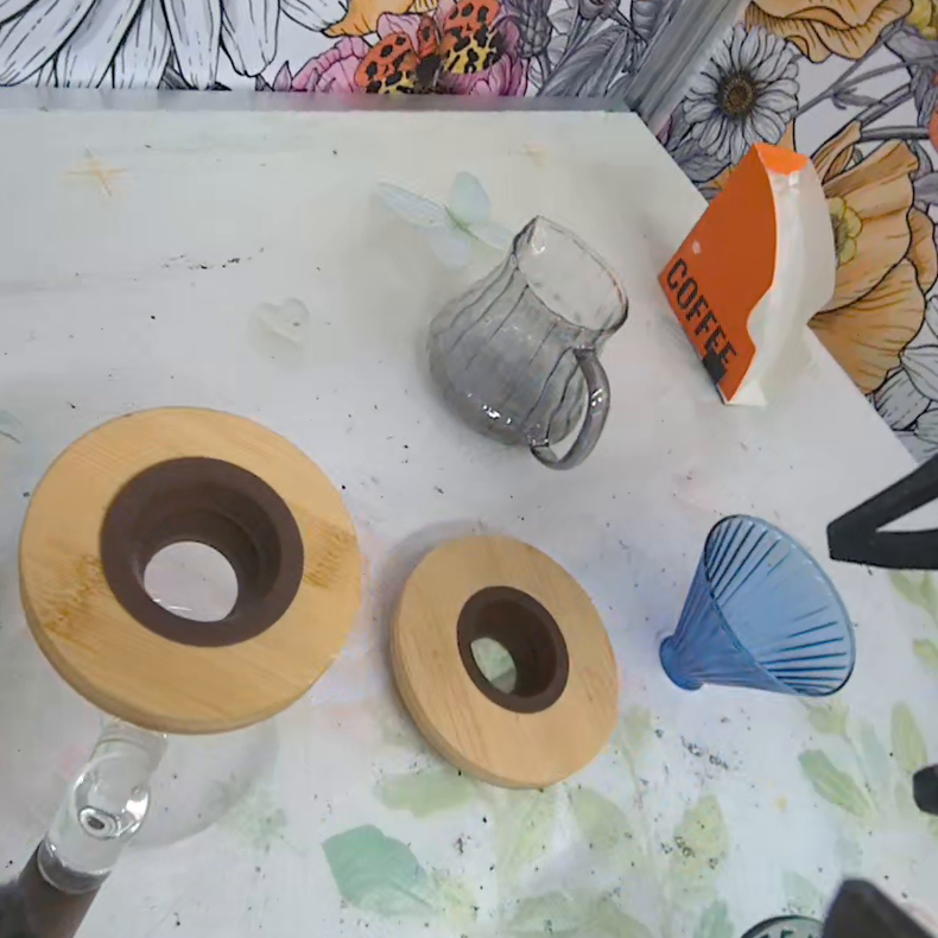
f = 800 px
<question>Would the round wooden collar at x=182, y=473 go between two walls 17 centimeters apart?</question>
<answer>Yep.</answer>
